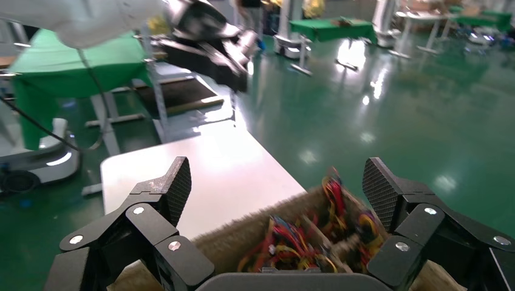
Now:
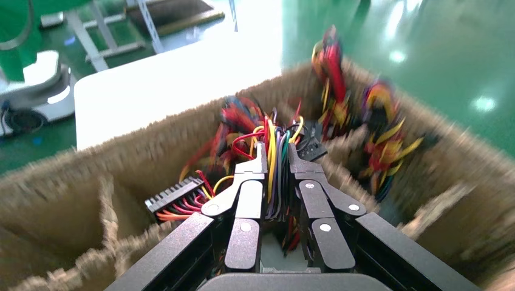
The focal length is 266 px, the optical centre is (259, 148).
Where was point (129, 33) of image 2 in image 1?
[130, 104]
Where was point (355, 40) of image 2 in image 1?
[332, 128]
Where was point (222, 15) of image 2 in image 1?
[221, 101]
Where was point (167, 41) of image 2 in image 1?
[172, 119]
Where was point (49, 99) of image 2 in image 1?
[48, 163]
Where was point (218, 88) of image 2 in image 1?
[230, 177]
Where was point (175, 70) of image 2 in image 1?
[191, 157]
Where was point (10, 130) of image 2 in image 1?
[0, 192]
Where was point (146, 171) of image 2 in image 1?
[215, 259]
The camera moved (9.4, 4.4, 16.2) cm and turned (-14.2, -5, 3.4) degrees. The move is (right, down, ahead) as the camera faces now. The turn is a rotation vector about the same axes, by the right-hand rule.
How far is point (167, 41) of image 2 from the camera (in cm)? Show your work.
In image 1: (172, 119)
Lens distortion: small
With the camera's turn undone = (172, 119) rotated by (14.2, 5, -3.4) degrees = (189, 55)
Disparity in x = 189 − 167 = 22 px
Pixels from centre = 189 − 259 = -70 px
Depth = (focal length × move right − pixels from centre × move ahead) ÷ disparity = (266 × 9.4 − (-70) × 16.2) ÷ 22 = (2500.4 − (-1134)) ÷ 22 = 3634.4 ÷ 22 = 165.2 cm
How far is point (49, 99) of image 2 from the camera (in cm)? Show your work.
In image 1: (48, 163)
Lens distortion: small
With the camera's turn undone = (48, 163) rotated by (14.2, 5, -3.4) degrees = (81, 109)
Disparity in x = 81 − 49 = 32 px
Pixels from centre = 81 − 259 = -178 px
Depth = (focal length × move right − pixels from centre × move ahead) ÷ disparity = (266 × 9.4 − (-178) × 16.2) ÷ 32 = (2500.4 − (-2883.6)) ÷ 32 = 5384 ÷ 32 = 168.2 cm
